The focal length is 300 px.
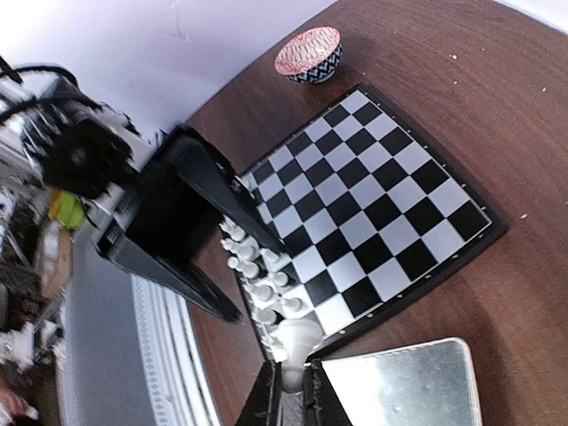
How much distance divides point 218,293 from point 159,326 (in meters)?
0.329

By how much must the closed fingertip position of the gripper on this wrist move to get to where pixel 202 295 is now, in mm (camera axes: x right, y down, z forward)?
(-45, -11, 54)

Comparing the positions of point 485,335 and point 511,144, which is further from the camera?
point 511,144

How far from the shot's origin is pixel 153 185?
158 mm

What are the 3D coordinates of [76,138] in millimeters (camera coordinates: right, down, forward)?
(-86, -29, 99)

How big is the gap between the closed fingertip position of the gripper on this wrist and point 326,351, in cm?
20.3

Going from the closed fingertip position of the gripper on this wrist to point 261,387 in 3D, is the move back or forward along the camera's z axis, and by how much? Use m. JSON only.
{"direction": "back", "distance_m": 0.020}

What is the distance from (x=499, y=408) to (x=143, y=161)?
1.117 feet

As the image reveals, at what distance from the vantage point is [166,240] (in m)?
0.186

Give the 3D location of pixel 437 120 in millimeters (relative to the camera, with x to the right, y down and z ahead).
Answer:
(182, -110, 325)

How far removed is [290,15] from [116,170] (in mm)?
620

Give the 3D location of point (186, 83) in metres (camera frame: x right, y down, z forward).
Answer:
(-0.238, -0.297, 0.635)

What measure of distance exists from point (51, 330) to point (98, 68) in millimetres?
693

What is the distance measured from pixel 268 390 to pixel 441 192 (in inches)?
10.49

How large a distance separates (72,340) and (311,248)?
664 millimetres

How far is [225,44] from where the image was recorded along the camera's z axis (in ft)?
1.946

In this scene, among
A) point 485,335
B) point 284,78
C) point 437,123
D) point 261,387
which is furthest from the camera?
point 284,78

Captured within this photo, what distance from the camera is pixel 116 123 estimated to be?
14.1 cm

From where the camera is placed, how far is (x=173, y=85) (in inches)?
24.68

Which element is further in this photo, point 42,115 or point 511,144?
point 511,144

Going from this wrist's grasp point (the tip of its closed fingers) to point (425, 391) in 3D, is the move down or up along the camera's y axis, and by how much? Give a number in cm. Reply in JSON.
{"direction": "down", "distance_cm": 10.8}

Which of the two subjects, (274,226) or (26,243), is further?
(26,243)

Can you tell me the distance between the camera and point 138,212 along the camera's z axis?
0.156 metres

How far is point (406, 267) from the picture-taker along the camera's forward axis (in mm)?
265

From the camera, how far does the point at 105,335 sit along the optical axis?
0.490 meters

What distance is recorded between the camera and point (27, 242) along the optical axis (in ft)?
8.487

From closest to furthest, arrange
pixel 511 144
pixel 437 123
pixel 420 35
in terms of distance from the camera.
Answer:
pixel 511 144 < pixel 437 123 < pixel 420 35
